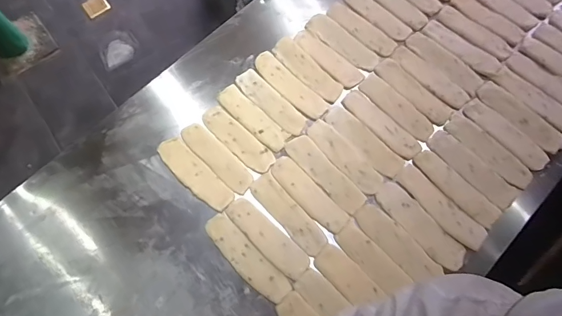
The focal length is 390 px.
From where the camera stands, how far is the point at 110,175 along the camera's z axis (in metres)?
0.823

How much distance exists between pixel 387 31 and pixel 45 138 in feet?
5.062

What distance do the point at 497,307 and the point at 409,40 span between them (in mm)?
715

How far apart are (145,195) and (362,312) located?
509 mm

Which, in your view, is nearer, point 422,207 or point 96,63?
point 422,207

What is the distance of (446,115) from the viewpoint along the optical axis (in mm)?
852

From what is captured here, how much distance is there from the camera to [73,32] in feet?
6.581

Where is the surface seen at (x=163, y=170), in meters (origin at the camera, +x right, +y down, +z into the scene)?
(-0.249, 0.027, 0.820)

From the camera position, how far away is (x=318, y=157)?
0.824 meters

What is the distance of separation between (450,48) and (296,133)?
427 mm

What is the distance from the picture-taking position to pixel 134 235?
0.776m

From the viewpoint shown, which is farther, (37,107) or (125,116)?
(37,107)

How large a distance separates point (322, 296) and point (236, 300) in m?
0.163

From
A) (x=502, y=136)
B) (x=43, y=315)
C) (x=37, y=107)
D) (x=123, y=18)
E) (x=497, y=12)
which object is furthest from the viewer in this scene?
(x=123, y=18)

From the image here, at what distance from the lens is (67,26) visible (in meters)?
2.006

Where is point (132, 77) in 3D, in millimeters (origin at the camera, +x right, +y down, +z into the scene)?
(-721, -391, 1871)

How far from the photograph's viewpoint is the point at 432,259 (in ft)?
2.416

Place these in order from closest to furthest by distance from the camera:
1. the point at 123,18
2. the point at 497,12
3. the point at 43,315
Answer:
1. the point at 43,315
2. the point at 497,12
3. the point at 123,18

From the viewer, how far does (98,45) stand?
1902mm

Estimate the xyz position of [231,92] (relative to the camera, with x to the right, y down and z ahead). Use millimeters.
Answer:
(-114, -152, 890)

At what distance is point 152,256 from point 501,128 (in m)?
0.778

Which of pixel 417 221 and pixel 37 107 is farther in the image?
pixel 37 107

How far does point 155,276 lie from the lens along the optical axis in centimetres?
74.8
